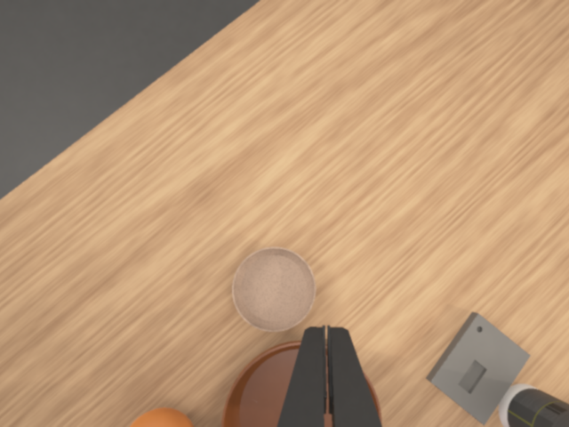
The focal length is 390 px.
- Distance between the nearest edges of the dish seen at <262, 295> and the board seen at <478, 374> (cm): 14
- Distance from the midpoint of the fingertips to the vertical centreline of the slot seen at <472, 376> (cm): 22
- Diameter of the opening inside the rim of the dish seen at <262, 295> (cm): 8
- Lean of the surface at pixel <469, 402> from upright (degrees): 90
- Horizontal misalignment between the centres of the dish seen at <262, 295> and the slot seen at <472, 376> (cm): 22
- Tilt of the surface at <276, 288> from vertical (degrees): 90
